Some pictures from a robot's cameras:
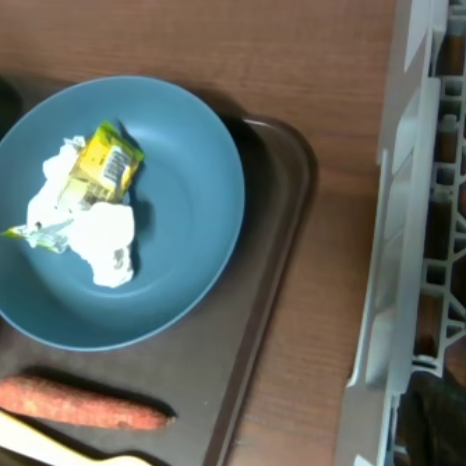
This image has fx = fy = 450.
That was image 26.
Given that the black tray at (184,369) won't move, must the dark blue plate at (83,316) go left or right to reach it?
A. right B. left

A. right

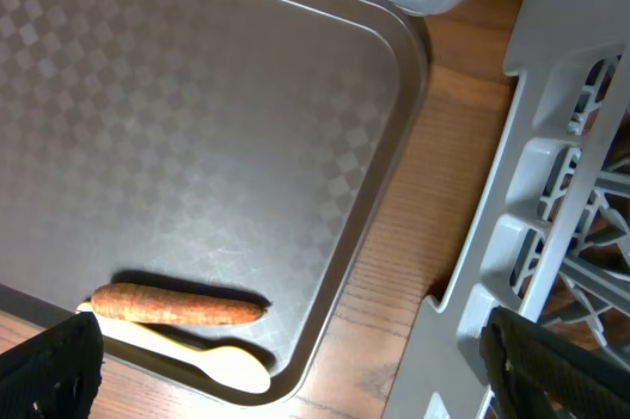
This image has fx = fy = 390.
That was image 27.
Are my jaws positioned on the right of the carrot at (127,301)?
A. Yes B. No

A. Yes

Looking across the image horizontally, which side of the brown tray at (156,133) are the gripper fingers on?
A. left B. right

B. right

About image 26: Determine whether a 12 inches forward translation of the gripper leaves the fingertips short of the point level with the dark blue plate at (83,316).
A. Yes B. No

B. No

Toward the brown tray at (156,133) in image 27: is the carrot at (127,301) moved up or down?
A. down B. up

B. up

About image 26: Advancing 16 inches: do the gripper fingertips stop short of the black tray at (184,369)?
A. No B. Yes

A. No

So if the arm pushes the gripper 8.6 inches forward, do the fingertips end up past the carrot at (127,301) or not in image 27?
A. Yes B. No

A. Yes

